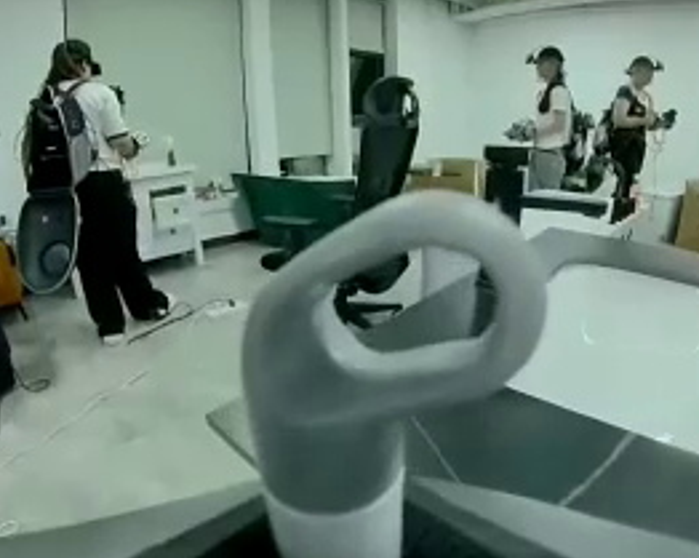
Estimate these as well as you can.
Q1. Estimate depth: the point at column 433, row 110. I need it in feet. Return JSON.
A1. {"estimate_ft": 14.7}

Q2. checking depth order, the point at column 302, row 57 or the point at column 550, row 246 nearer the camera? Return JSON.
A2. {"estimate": "point at column 550, row 246"}

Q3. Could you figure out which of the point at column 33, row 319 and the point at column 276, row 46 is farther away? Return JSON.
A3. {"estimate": "point at column 276, row 46"}

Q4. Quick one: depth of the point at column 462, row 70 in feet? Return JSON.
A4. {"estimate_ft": 15.1}

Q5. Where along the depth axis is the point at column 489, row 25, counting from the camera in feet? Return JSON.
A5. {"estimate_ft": 14.1}

